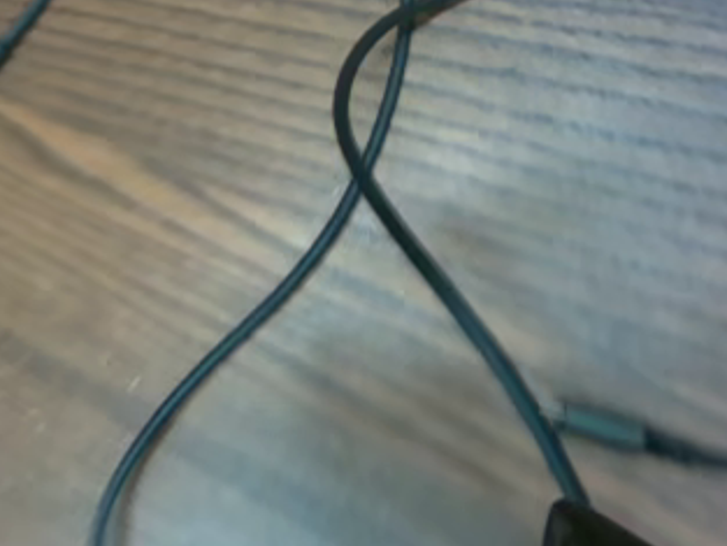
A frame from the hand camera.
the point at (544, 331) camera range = 0.22 metres.
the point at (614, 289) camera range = 0.22 metres.
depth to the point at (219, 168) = 0.23 metres.
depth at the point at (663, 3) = 0.22 metres.
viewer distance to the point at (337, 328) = 0.23 metres.
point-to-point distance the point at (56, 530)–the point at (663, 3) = 0.24 metres.
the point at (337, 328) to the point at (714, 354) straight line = 0.10 metres.
